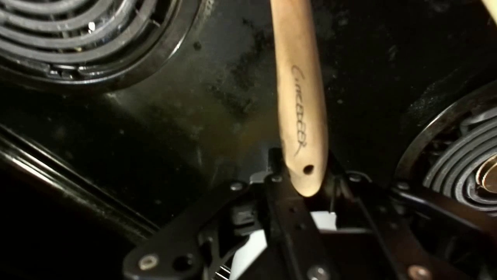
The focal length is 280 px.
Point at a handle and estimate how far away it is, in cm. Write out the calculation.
Location: (301, 94)
Endpoints: (278, 99), (323, 95)
Size in pixels = √((323 − 278)² + (99 − 95)²) = 45 px
Physical size ≈ 2.2 cm
Depth = focal length × physical size ÷ size in pixels = 280 × 2.2 ÷ 45 = 13.7 cm
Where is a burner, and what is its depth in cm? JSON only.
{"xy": [75, 42], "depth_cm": 21.0}
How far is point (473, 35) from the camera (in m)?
0.223
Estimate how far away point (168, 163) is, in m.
0.298
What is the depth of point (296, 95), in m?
0.134
